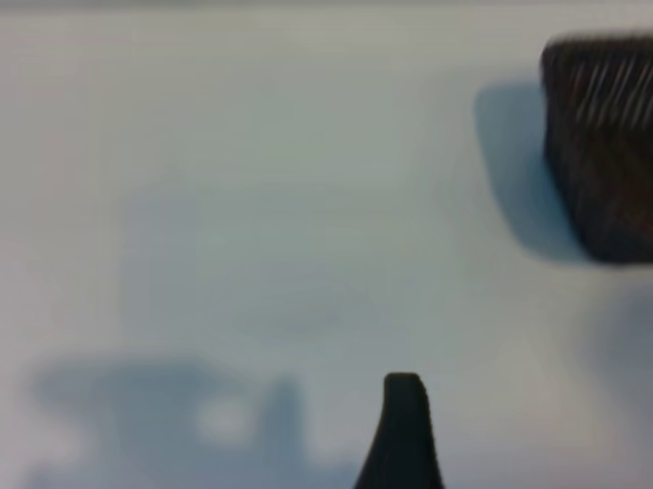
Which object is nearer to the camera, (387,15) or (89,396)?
(89,396)

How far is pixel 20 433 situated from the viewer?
0.33 metres

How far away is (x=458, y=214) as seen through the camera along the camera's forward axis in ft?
1.40

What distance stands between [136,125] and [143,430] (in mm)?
261

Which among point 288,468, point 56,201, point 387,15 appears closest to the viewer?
point 288,468

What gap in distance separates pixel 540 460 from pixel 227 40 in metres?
0.46

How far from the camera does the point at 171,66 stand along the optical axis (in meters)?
0.51

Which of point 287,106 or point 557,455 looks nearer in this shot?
point 557,455

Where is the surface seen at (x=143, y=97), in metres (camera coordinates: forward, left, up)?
(0.484, 0.173, 0.122)

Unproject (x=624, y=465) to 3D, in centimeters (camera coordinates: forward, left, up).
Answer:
(33.3, -18.3, -14.7)

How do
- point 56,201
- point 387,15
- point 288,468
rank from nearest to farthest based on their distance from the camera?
point 288,468
point 56,201
point 387,15

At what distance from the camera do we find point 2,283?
38.1 centimetres

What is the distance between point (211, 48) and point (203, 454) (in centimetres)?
38.1

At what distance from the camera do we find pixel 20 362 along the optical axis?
0.35 m

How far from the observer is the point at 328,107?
0.49 meters

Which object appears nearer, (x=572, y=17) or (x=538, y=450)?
(x=538, y=450)

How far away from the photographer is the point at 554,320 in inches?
14.92

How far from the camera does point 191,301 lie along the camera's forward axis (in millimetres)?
375

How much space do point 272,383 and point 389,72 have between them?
12.65 inches

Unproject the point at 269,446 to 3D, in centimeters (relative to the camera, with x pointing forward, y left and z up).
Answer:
(32.6, 3.9, -13.3)

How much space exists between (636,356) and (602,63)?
240mm

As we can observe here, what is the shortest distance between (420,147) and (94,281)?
28.5cm

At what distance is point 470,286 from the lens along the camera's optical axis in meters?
0.39
